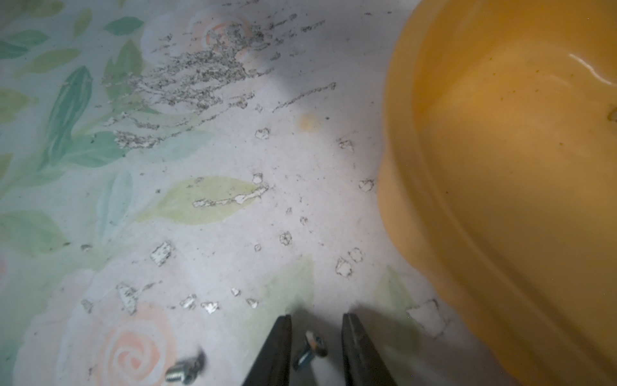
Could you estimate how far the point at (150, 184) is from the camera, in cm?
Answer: 12.1 cm
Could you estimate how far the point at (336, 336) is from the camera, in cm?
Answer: 9.7 cm
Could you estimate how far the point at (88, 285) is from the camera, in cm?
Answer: 10.9 cm
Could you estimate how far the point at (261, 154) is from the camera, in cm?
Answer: 12.2 cm
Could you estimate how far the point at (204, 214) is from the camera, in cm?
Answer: 11.5 cm
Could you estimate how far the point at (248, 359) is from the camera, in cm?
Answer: 9.7 cm
